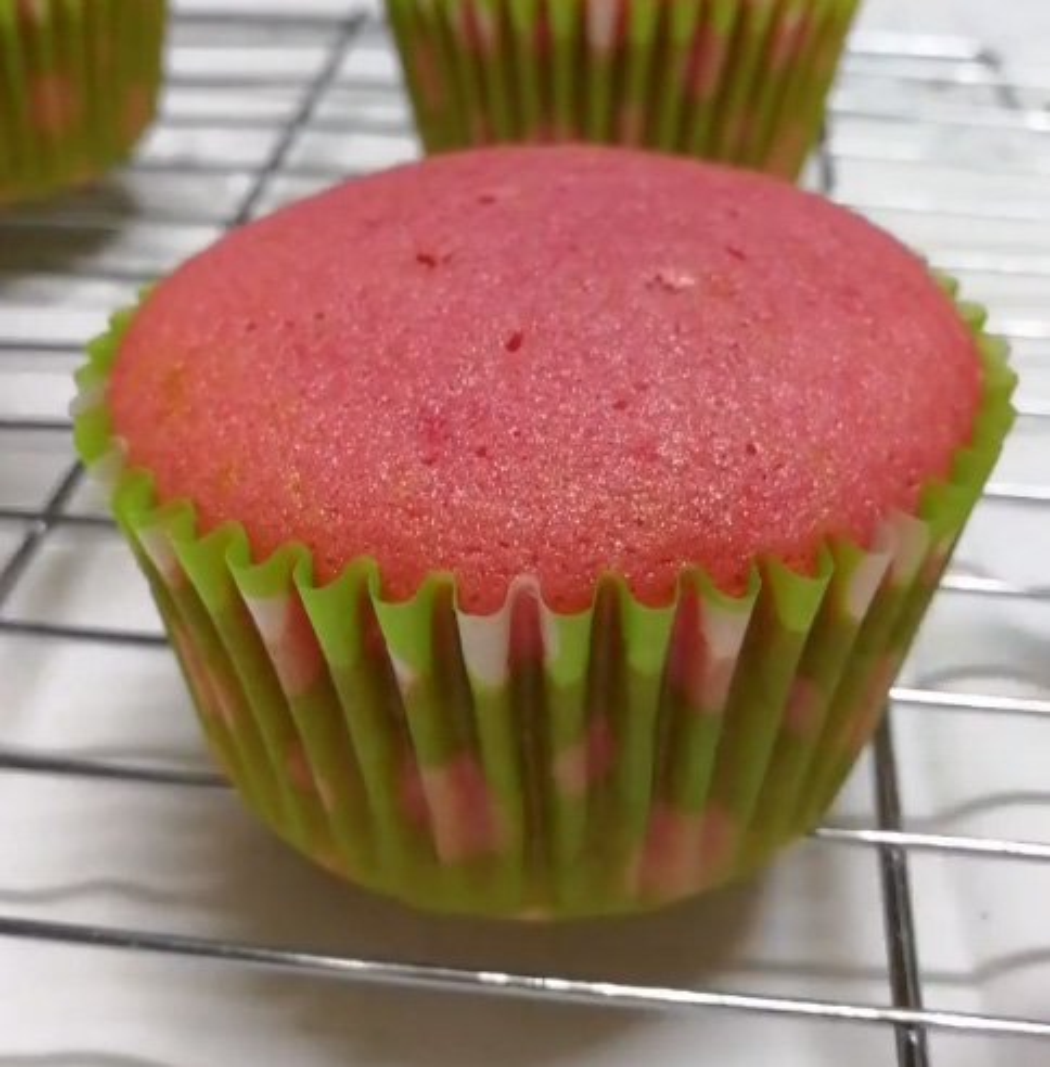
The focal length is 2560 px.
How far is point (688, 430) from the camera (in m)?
0.192
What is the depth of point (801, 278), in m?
0.207
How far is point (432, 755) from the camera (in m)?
0.192
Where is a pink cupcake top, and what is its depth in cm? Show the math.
Location: (547, 376)
Opposite edges: (111, 389), (977, 369)
Span in the image = sqrt((977 - 111)^2 + (389 - 369)^2) = 866 px
Actual span: about 6.7 cm
Distance = focal length * actual span / span in the image = 2560 * 6.7 / 866 = 19.8 cm
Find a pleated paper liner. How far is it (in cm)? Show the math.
Location: (539, 697)
Opposite edges: (194, 697), (884, 703)
Span in the image = sqrt((884 - 194)^2 + (703 - 697)^2) = 690 px
Actual span: about 5.2 cm
Distance = focal length * actual span / span in the image = 2560 * 5.2 / 690 = 19.3 cm
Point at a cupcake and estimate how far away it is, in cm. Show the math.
Location: (545, 512)
Opposite edges: (135, 551), (994, 460)
Span in the image = sqrt((994 - 135)^2 + (551 - 460)^2) = 864 px
Actual span: about 6.6 cm
Distance = focal length * actual span / span in the image = 2560 * 6.6 / 864 = 19.6 cm
